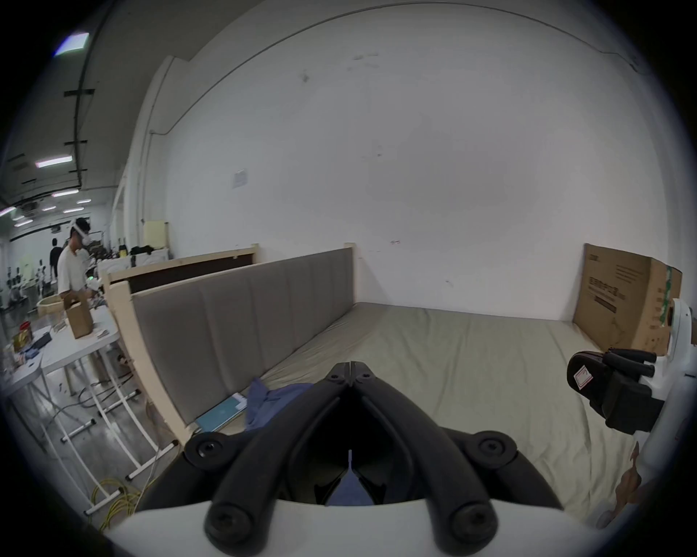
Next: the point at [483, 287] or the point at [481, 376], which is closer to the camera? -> point at [481, 376]
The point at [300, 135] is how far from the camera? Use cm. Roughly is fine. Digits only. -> 126
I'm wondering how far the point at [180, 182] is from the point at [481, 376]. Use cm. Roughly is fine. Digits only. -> 363
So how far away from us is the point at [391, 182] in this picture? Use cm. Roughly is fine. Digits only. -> 111
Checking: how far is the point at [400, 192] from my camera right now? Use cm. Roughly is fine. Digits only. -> 110
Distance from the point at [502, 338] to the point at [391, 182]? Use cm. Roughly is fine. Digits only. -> 101
